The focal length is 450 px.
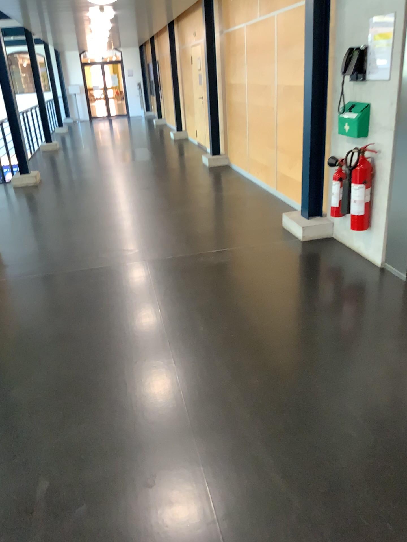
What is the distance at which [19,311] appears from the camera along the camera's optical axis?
129 inches

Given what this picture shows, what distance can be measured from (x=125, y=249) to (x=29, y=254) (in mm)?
925

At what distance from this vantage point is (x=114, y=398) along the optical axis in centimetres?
232

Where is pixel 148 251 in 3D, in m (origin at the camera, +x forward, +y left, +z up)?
(4.21, 0.50, 0.12)

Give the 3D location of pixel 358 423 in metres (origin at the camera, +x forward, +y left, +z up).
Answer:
(2.05, -0.70, -0.72)

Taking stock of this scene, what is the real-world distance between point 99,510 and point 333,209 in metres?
3.13

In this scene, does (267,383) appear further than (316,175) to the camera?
No

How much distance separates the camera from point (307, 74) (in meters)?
4.07

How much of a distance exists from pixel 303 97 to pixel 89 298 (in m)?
2.74

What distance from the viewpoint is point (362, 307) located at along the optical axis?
3020 mm

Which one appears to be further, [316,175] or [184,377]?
[316,175]

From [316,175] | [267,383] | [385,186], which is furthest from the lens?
[316,175]

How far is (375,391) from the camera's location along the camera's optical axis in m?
2.23

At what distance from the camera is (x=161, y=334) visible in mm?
2857

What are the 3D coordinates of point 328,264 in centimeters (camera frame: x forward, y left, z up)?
(371, -103, 0)

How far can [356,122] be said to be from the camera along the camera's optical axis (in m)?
3.43

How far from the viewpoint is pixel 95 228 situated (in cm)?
492

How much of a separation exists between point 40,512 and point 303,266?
2621 mm

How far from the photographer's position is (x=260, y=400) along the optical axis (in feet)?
7.33

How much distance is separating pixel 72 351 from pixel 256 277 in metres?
1.53

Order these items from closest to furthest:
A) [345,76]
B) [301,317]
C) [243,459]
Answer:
[243,459], [301,317], [345,76]

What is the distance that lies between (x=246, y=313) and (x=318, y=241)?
60.0 inches

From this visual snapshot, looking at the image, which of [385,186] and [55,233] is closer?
[385,186]
